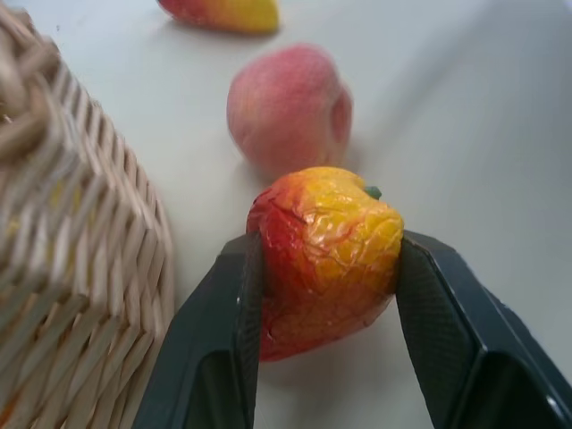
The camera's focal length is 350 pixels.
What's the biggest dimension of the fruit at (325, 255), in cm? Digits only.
4.9

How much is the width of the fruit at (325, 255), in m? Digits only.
0.034

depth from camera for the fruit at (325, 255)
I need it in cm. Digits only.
8.4

